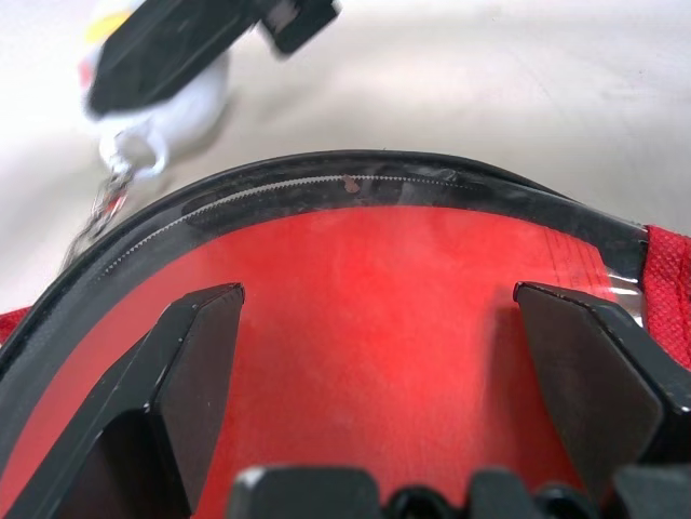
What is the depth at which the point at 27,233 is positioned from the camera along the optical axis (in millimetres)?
160

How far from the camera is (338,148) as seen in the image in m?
0.175

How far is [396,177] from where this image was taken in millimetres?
132

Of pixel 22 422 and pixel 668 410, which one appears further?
pixel 22 422

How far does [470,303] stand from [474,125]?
9.8 centimetres

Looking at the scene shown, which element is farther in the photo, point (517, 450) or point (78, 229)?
point (78, 229)

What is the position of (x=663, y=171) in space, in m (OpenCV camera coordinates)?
(0.113, -0.032, 0.151)

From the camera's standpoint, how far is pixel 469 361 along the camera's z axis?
100mm

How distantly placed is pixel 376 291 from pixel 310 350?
2.3cm

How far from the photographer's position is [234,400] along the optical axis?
9.9cm

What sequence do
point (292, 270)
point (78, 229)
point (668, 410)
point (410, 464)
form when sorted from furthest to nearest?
point (78, 229), point (292, 270), point (410, 464), point (668, 410)

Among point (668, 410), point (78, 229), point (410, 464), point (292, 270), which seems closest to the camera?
point (668, 410)

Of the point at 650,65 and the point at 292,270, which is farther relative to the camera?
the point at 650,65

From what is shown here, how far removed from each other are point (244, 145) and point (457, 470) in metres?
0.143

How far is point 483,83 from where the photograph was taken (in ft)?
0.643

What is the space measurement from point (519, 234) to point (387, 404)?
6.1cm

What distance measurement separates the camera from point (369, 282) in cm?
11.5

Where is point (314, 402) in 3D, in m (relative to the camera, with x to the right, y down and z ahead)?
(-0.007, 0.032, 0.098)

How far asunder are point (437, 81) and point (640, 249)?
12.6 cm

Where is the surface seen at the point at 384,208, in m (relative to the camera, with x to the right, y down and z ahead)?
(0.011, -0.016, 0.129)

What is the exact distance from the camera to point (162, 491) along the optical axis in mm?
64

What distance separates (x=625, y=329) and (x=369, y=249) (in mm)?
67

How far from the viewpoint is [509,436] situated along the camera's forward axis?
0.092 metres
